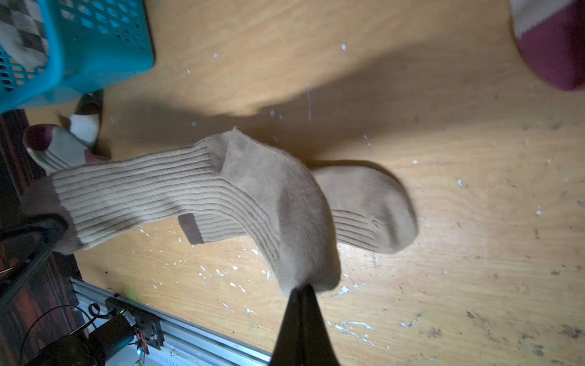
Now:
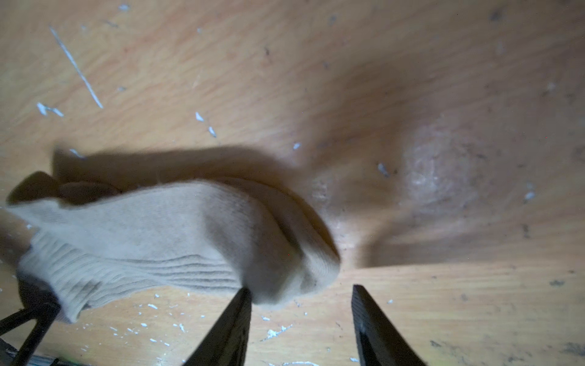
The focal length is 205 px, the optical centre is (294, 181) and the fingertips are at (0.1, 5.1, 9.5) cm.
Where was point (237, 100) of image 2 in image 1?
[391, 133]
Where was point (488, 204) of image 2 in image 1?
[516, 213]
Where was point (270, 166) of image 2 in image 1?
[396, 169]
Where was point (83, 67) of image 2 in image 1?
[312, 101]
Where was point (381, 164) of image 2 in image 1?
[460, 180]
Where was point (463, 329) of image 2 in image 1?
[492, 303]
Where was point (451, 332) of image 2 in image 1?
[483, 305]
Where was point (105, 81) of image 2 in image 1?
[321, 110]
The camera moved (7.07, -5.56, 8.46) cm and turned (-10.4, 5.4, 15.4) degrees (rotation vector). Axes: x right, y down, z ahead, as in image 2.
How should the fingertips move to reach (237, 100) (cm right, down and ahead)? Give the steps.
Match in image 1: (391, 133)
Lens distortion: small
With the camera's turn undone = (391, 133) rotated by (10.4, -5.4, -15.4) degrees = (353, 72)
Shift in x = 353 - 237 = 116 px
Pixels from centre = 353 - 294 = 59 px
Depth = (focal length * move right - pixels from centre * move ahead) / shift = (205 * 7.07 - 59 * 8.46) / 116 = (1449.35 - 499.14) / 116 = 950.21 / 116 = 8.2 cm
Right of the camera: about -2.3 cm
Down from the camera: about -3.0 cm
Offset = (right, down, depth) - fingertips = (-2.3, -3.0, 8.2) - (0.1, 5.1, 9.5) = (-2.4, -8.1, -1.3) cm
Between the fingers? no
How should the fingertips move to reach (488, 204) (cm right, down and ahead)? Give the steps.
Match in image 1: (516, 213)
Lens distortion: small
With the camera's turn undone = (516, 213) rotated by (10.4, -5.4, -15.4) degrees = (476, 122)
Shift in y = 122 - 204 = -82 px
Pixels from centre = 122 - 181 = -59 px
Depth = (focal length * move down - pixels from centre * move ahead) / shift = (205 * (-5.56) - (-59) * 8.46) / (-82) = (-1139.8 - (-499.14)) / (-82) = -640.66 / (-82) = 7.8 cm
Right of the camera = (x - centre x) * depth / focal length = (488 - 294) * 7.8 / 205 = 7.4 cm
Down from the camera = (y - centre y) * depth / focal length = (204 - 181) * 7.8 / 205 = 0.9 cm
Offset = (right, down, depth) - fingertips = (7.4, 0.9, 7.8) - (0.1, 5.1, 9.5) = (7.3, -4.2, -1.7) cm
Between the fingers? no
